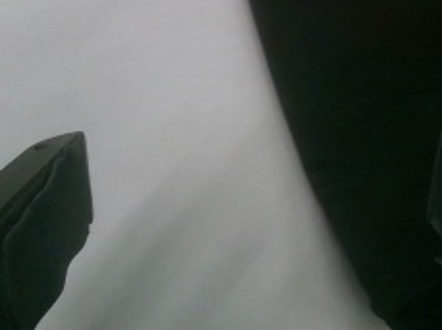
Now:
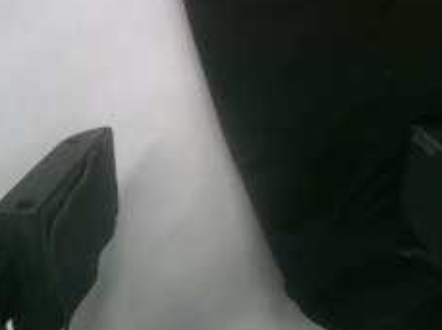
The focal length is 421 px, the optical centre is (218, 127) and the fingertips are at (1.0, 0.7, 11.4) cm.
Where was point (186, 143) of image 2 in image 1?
[263, 178]
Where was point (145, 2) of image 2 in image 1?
[229, 53]
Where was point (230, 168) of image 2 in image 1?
[310, 199]
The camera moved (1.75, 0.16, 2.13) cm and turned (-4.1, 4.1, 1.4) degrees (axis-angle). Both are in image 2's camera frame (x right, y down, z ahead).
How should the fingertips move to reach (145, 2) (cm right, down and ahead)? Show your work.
Match in image 1: (229, 53)
Lens distortion: small
With the camera's turn undone = (229, 53) rotated by (4.1, -4.1, -1.4) degrees = (197, 22)
Parallax in x = 197 − 145 = 52 px
Pixels from centre = 197 − 218 = -21 px
Depth = (focal length × move right − pixels from centre × move ahead) ÷ parallax = (421 × 1.75 − (-21) × 2.13) ÷ 52 = (736.75 − (-44.73)) ÷ 52 = 781.48 ÷ 52 = 15.0 cm
Right of the camera = (x − centre x) × depth ÷ focal length = (145 − 218) × 15.0 ÷ 421 = -2.6 cm
Down from the camera = (y − centre y) × depth ÷ focal length = (2 − 127) × 15.0 ÷ 421 = -4.5 cm
Offset = (right, down, depth) − fingertips = (-2.6, -4.5, 15.0) − (1.0, 0.7, 11.4) = (-3.6, -5.2, 3.6) cm
Would the fingertips close on that exact spot? no
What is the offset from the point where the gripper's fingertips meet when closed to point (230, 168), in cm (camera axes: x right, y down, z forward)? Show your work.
Match in image 1: (310, 199)
Lens distortion: small
With the camera's turn undone = (310, 199) rotated by (4.1, -4.1, -1.4) degrees = (279, 166)
Parallax in x = 279 − 230 = 49 px
Pixels from centre = 279 − 218 = 61 px
Depth = (focal length × move right − pixels from centre × move ahead) ÷ parallax = (421 × 1.75 − 61 × 2.13) ÷ 49 = (736.75 − 129.93) ÷ 49 = 606.82 ÷ 49 = 12.4 cm
Right of the camera = (x − centre x) × depth ÷ focal length = (230 − 218) × 12.4 ÷ 421 = 0.4 cm
Down from the camera = (y − centre y) × depth ÷ focal length = (168 − 127) × 12.4 ÷ 421 = 1.2 cm
Offset = (right, down, depth) − fingertips = (0.4, 1.2, 12.4) − (1.0, 0.7, 11.4) = (-0.6, 0.5, 1.0) cm
Would the fingertips close on that exact spot? maybe
